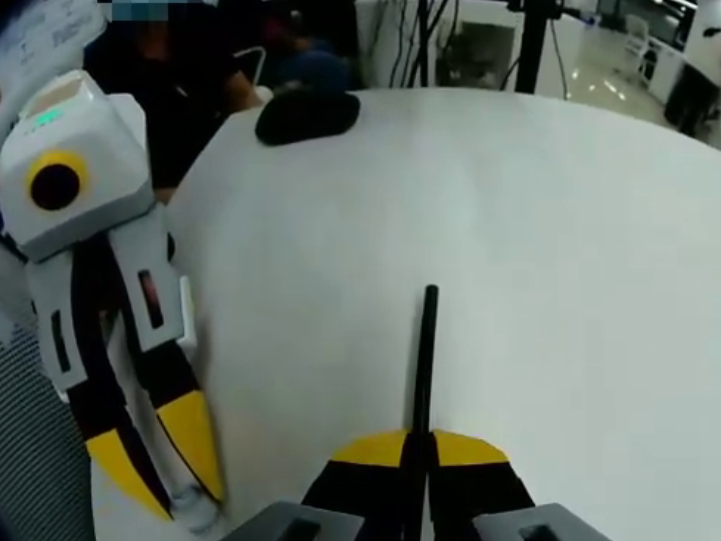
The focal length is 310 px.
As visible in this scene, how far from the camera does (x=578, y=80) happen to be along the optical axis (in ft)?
6.879

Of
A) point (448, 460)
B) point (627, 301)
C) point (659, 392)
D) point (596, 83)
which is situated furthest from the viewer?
point (596, 83)

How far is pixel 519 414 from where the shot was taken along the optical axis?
116 mm

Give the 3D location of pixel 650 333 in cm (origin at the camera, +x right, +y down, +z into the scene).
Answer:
(16.6, 3.6, 12.0)

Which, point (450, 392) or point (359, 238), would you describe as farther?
point (359, 238)

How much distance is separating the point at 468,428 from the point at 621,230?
176mm

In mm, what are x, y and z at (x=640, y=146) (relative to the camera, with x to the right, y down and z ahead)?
(303, -146, 222)

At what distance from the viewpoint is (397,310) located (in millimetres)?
156

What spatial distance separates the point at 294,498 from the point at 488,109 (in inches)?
13.56

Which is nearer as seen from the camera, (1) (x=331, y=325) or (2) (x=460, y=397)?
(2) (x=460, y=397)

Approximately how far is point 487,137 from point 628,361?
0.207 m

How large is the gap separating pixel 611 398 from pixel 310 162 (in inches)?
10.22

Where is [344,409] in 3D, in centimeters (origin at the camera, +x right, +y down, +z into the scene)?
(-0.9, 6.2, 13.2)

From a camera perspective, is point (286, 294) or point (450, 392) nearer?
point (450, 392)

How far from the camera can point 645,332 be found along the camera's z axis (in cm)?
12.1

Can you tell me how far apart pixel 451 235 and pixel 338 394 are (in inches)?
4.34

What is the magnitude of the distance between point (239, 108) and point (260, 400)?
687mm

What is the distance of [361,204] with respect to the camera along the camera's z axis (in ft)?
0.668

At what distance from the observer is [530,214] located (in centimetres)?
18.1

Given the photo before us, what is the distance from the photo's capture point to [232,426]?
0.434 feet

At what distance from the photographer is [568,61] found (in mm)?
1165

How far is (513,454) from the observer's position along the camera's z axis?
0.106 meters

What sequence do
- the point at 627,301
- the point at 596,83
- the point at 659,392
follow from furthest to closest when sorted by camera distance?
the point at 596,83
the point at 627,301
the point at 659,392
